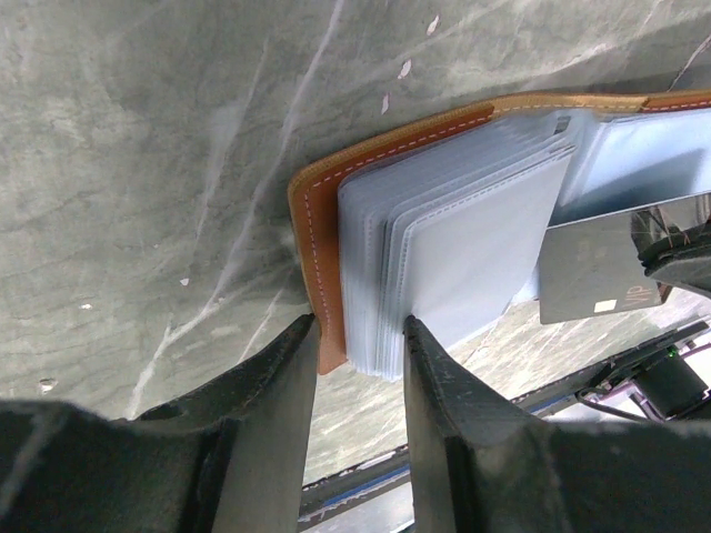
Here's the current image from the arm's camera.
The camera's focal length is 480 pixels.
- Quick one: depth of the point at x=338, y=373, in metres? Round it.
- around 0.21 m
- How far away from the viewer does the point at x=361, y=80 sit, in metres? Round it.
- around 0.10 m
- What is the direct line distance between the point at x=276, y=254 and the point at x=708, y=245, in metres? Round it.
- around 0.15 m
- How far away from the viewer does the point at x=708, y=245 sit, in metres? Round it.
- around 0.16 m
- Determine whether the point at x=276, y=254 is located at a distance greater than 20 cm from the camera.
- no
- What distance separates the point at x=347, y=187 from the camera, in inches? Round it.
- around 5 in
